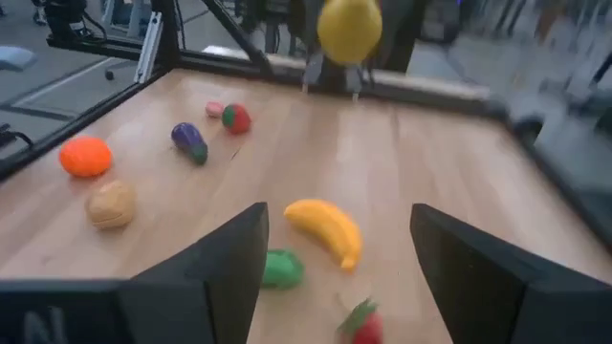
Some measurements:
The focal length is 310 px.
Q1. What do the fingertips have to move, sideways, up/down and forward/back, to reach the strawberry? (in centimetres)
A1. Right 3.2 cm; down 14.4 cm; forward 8.5 cm.

Q2. lateral delta fingertips to the banana
(in centimetres)
A2. Left 0.4 cm.

Q3. Tell me how much farther the gripper must advance to line up with the banana. (in centimetres)
A3. 19.8 cm.

